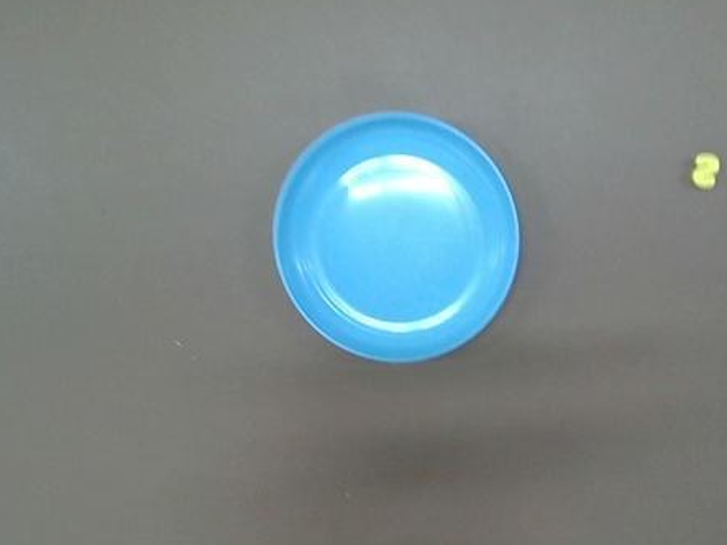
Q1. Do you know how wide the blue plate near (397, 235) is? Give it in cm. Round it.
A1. 20 cm

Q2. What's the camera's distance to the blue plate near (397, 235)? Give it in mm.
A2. It's 525 mm away.

